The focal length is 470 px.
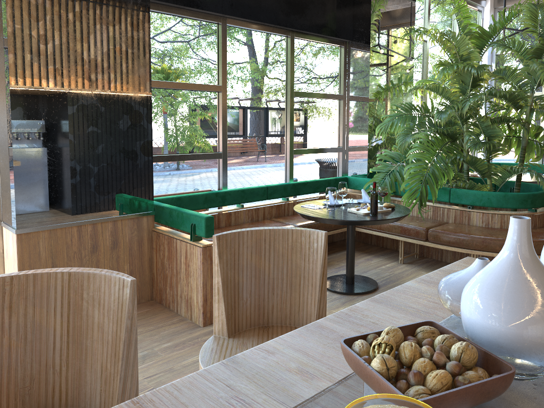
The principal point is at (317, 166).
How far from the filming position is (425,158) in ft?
17.3

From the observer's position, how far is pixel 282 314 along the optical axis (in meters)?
1.96

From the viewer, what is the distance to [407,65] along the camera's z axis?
6661mm

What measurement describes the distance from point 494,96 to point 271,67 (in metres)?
2.74

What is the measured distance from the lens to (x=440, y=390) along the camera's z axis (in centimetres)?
55

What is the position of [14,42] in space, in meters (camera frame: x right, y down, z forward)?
(-2.07, -0.85, 3.22)

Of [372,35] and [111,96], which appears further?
[372,35]

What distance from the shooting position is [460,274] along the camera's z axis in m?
0.85

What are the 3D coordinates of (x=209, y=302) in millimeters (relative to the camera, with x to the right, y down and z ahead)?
(-820, 1033, 3589)

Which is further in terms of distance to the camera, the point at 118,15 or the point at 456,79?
the point at 456,79

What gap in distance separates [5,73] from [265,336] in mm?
2768

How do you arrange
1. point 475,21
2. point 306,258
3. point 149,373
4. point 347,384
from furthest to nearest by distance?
1. point 475,21
2. point 149,373
3. point 306,258
4. point 347,384

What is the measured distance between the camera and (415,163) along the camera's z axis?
5.26 m

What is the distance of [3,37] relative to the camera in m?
3.25

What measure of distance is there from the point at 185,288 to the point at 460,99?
3.84 m

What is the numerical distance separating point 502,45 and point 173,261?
4.17m

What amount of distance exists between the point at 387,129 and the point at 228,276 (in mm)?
4320

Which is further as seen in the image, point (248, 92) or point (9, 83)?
point (248, 92)

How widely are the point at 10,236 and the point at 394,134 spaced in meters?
4.18

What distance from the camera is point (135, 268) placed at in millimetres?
3971

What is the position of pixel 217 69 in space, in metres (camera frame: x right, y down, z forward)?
(-1.04, -1.01, 4.91)

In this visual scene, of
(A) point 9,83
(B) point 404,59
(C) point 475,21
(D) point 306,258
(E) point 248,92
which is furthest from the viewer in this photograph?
(C) point 475,21

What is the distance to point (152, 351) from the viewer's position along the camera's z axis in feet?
10.5
